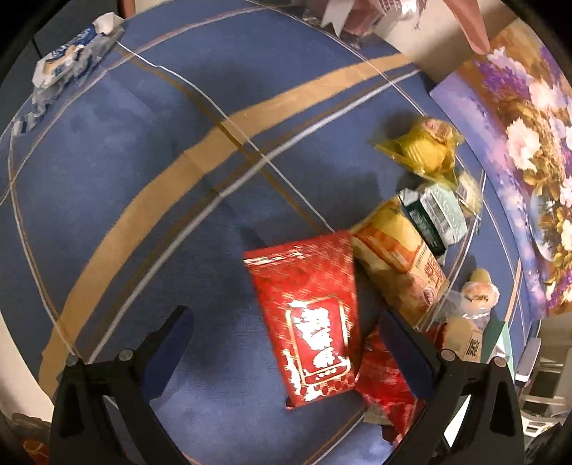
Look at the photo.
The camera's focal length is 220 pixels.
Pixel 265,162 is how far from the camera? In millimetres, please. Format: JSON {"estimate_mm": 145}
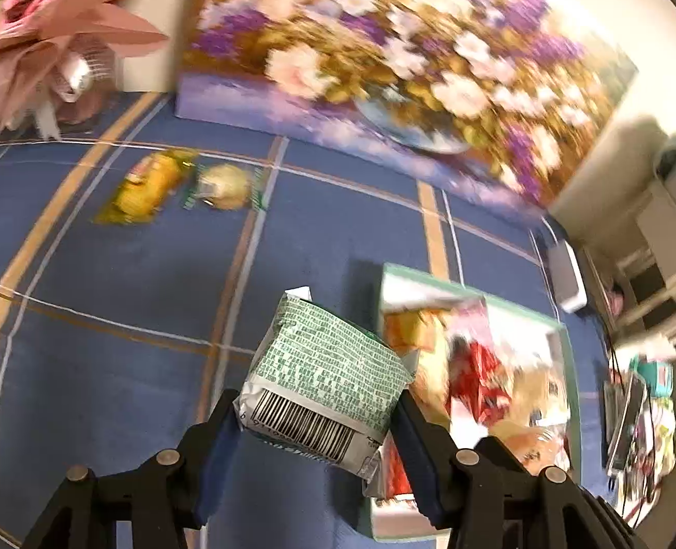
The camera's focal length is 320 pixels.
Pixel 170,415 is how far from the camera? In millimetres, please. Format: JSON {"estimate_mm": 186}
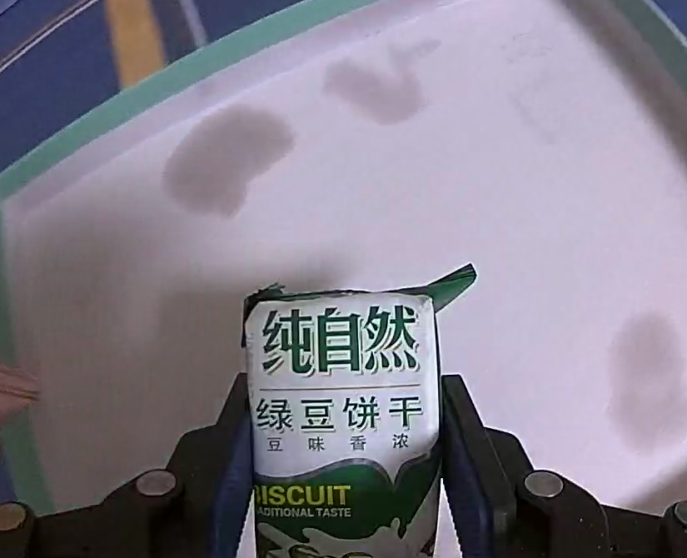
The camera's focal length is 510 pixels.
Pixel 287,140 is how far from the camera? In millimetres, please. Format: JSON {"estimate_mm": 194}
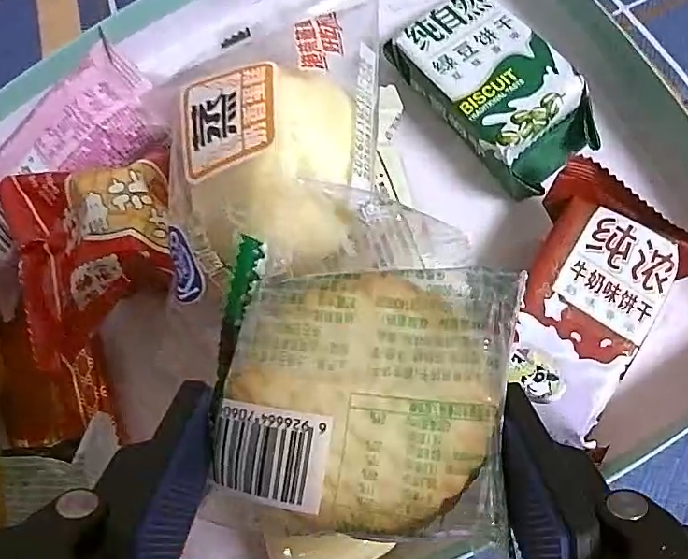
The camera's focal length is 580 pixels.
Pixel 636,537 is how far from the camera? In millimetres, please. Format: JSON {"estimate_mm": 70}
